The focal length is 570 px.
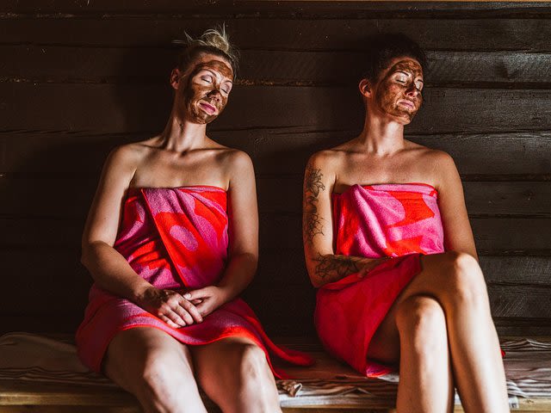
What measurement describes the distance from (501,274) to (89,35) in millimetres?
1904

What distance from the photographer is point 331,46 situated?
226 cm

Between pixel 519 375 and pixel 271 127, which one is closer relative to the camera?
pixel 519 375

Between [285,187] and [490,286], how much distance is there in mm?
900

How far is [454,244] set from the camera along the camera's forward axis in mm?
1948

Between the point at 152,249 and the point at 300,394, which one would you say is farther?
the point at 152,249

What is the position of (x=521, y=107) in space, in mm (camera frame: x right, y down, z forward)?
(971, -393, 2228)

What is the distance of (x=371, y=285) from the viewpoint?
5.38 ft

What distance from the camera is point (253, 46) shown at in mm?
2276

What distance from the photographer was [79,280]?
228 centimetres

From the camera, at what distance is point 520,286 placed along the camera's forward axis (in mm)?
2224

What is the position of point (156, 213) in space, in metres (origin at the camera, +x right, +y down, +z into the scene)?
(-0.40, 0.02, 1.89)

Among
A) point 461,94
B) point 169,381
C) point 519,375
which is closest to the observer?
point 169,381

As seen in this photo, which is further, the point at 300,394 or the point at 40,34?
the point at 40,34

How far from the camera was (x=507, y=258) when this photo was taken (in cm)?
223

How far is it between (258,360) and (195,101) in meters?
1.02

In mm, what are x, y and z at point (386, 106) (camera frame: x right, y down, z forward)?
(407, -366, 2066)

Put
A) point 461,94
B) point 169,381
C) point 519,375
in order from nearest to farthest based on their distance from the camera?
point 169,381 → point 519,375 → point 461,94

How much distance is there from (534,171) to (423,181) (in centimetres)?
54

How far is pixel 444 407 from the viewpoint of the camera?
136 cm

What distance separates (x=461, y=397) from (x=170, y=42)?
66.5 inches

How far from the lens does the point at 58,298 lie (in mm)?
2289

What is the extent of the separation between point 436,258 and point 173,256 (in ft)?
2.71
